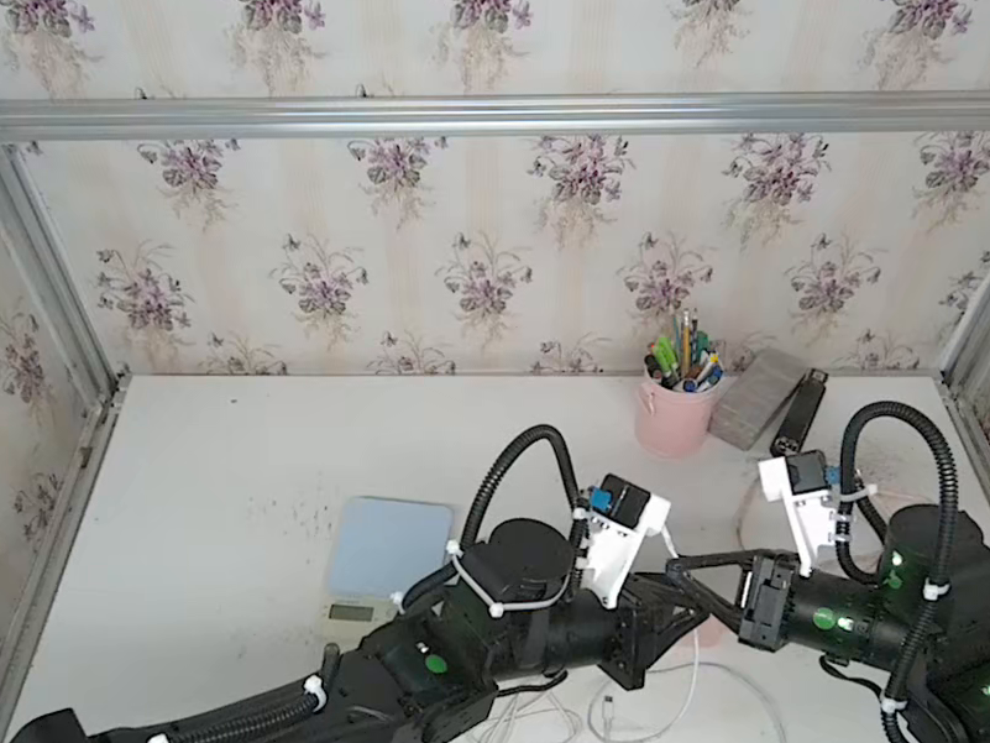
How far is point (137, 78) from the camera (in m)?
0.94
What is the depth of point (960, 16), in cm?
91.9
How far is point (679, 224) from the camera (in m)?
1.10
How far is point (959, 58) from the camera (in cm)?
94.5
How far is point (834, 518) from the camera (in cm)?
66.1
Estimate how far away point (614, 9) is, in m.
0.91
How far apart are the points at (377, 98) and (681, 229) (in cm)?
39.1
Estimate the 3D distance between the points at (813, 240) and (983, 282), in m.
0.24
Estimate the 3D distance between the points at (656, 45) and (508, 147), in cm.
19.1
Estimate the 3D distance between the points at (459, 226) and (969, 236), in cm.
62.3
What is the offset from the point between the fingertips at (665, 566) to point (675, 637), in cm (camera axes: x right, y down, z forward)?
0.4, 5.2, -2.0
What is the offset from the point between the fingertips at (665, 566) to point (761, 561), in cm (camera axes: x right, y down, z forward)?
6.0, -1.0, -5.8
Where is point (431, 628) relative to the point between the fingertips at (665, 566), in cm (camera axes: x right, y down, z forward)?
-17.8, 3.4, -8.4
